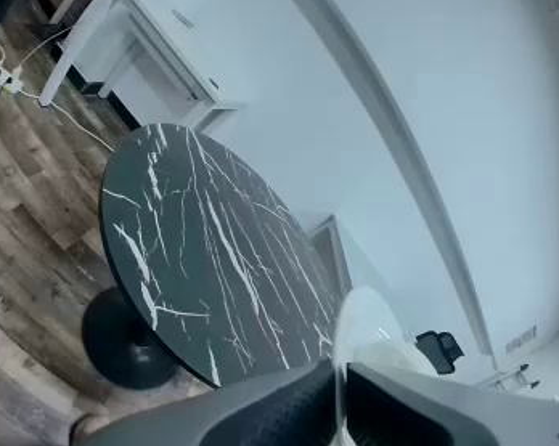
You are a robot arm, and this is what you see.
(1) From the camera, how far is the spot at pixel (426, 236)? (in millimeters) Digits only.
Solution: 1674
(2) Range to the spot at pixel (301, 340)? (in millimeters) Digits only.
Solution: 521
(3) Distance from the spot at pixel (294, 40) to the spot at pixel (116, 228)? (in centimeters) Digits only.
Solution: 143.6
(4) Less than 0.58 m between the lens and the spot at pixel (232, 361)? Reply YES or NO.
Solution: YES.
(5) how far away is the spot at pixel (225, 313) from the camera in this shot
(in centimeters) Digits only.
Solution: 40.4
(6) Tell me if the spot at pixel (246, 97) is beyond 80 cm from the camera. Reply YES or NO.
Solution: YES.
